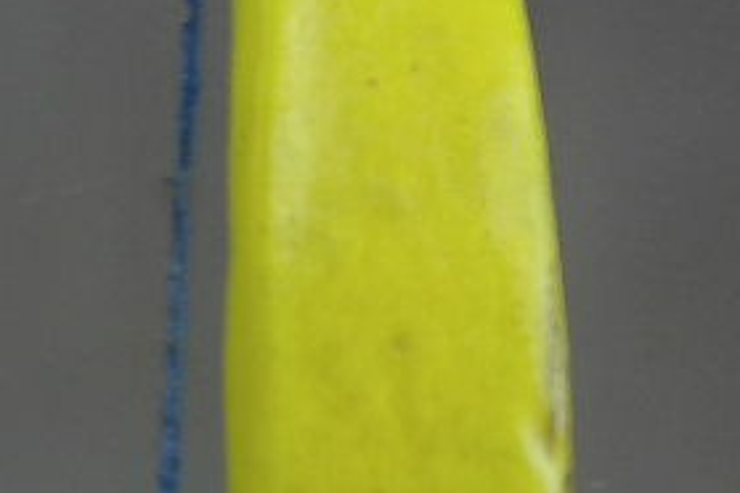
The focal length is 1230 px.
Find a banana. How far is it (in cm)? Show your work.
Pixel: (396, 401)
Edge pixels: (229, 299), (560, 291)
Size in pixels = sqrt((560 - 229)**2 + (299 - 291)**2) = 331 px
Physical size ~ 3.0 cm
Distance from the camera = focal length * physical size / size in pixels = 1230 * 3.0 / 331 = 11.1 cm
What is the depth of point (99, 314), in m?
0.494
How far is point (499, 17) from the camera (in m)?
0.115
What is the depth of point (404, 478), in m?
0.106
